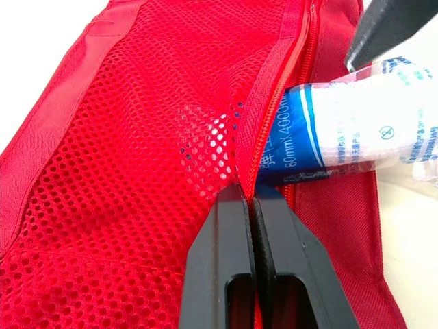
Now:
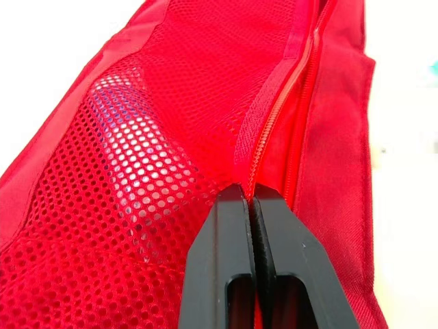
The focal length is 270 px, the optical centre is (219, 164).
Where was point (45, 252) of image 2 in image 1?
[42, 263]
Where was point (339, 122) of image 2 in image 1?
hidden
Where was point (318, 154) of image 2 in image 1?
hidden
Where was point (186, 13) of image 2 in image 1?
out of view
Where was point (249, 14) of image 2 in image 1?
out of view
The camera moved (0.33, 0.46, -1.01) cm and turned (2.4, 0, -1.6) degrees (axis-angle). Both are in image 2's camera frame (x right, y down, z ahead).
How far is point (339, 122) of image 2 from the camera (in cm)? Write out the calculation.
In image 1: hidden, so can't triangulate
Estimated depth ≈ 13.7 cm
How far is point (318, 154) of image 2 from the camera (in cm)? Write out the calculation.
In image 1: hidden, so can't triangulate
Estimated depth ≈ 12.4 cm
